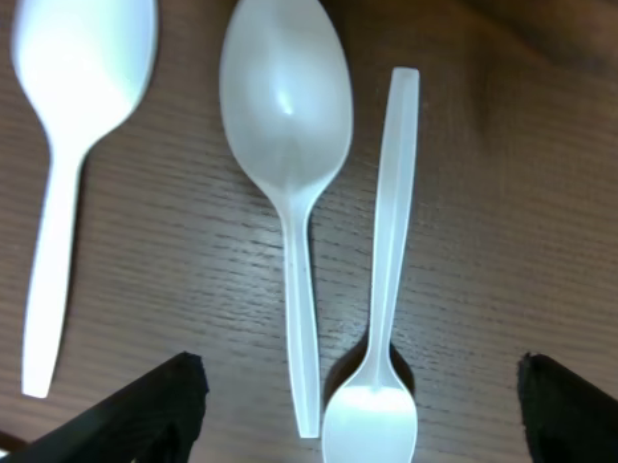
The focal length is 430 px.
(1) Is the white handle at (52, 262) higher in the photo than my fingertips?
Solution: Yep.
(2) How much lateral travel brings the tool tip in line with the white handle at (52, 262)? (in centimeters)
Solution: left by 10.6
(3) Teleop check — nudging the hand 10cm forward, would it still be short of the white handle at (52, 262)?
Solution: Nope.
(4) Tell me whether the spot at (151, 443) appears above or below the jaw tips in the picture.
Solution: Below.
